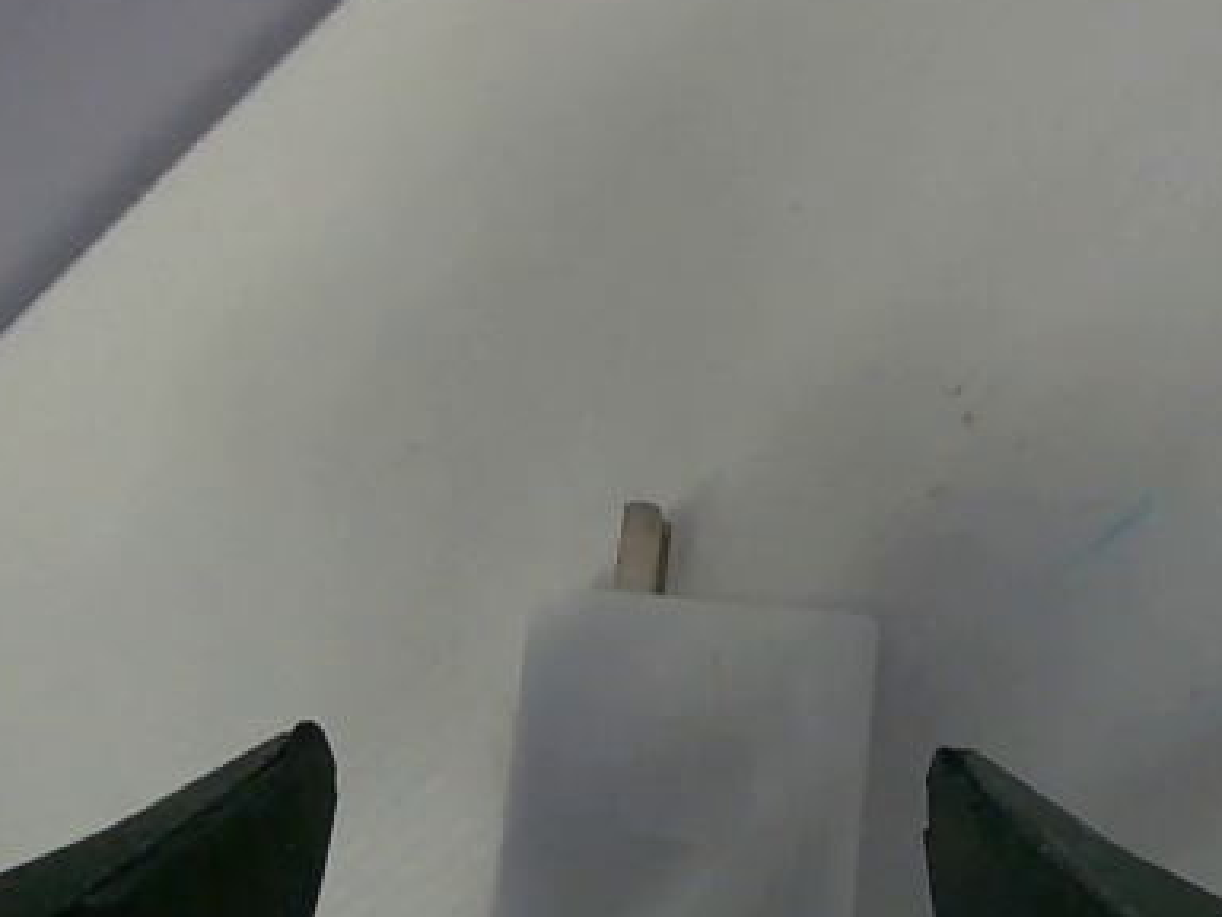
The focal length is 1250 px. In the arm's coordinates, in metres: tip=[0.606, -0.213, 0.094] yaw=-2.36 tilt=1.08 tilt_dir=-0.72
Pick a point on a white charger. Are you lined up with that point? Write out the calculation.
White charger: pixel (685, 803)
Spot straight below the gripper: (695, 801)
Offset right in the picture ≈ -0.001 m
Offset up in the picture ≈ 0.000 m
Picture right, in the arm's axes = (cos(yaw), sin(yaw)) = (cos(-2.36), sin(-2.36)) = (-0.710, -0.704)
Picture up, in the arm's axes = (-sin(yaw), cos(yaw)) = (0.704, -0.710)
Move = offset right * picture right + offset up * picture up = -0.001 * (-0.710, -0.704) + 0.000 * (0.704, -0.710) = (0.001, 0.001) m
New position = tip + move = (0.606, -0.213) + (0.001, 0.001) = (0.607, -0.212) m
Length of the move = sqrt(0.001^2 + 0.001^2) = 0.001 m
Lined up (within 0.02 m)? 0.001 < 0.02, so yes
